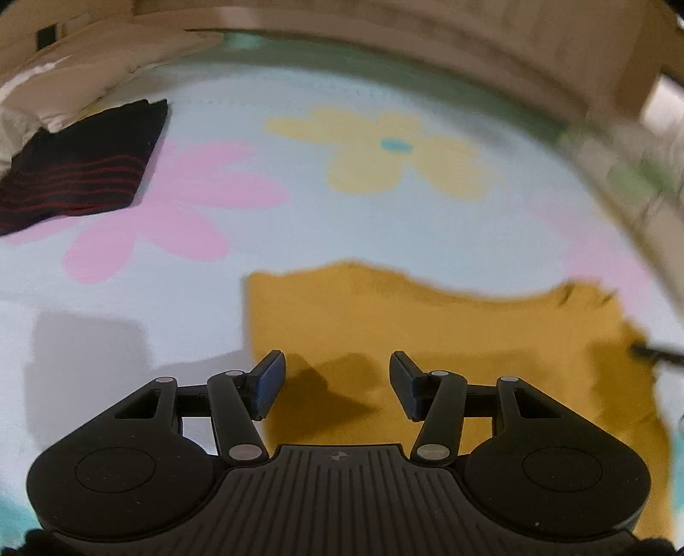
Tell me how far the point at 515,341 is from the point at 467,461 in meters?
0.196

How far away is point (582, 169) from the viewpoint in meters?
0.580

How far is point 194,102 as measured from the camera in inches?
15.10

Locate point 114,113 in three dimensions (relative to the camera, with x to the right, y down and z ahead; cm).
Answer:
(-31.7, -24.8, 31.7)

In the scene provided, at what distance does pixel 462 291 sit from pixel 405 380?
0.525 feet

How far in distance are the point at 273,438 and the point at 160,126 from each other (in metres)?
0.374

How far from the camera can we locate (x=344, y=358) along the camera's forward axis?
0.613 ft

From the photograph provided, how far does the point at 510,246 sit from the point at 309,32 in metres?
0.818

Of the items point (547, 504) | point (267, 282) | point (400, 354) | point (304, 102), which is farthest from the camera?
point (304, 102)

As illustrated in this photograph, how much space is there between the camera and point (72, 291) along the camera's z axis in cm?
17.4

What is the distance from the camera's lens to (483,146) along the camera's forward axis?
48.7cm

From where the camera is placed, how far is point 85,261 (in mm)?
191

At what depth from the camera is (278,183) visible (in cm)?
29.1

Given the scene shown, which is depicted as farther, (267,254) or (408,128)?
(408,128)

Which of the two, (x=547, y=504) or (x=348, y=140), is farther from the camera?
(x=348, y=140)

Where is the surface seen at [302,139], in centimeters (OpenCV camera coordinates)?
(-4.4, -17.9, 35.4)

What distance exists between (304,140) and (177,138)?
0.505ft

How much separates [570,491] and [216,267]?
22.7 centimetres

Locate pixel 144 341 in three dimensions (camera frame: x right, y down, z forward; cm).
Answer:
(-11.9, 3.2, 16.9)

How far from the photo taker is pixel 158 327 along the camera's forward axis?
177 millimetres

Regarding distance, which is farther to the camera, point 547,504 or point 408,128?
point 408,128

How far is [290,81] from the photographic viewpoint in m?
0.493

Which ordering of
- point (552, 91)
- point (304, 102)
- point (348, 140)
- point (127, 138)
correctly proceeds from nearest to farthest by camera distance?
point (127, 138) → point (348, 140) → point (304, 102) → point (552, 91)
